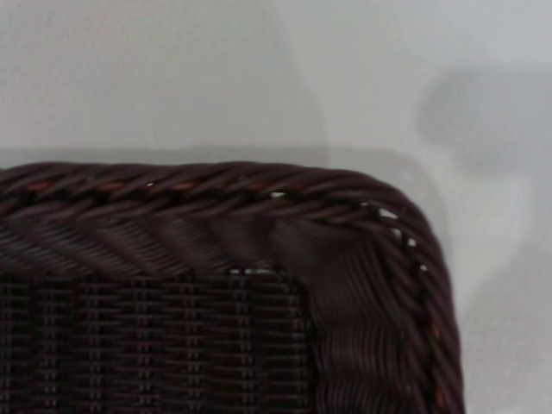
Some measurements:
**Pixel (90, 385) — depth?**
251mm

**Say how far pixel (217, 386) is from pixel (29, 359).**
91mm

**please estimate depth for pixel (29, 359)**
253mm

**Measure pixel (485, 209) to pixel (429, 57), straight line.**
80mm

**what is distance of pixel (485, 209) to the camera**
254mm

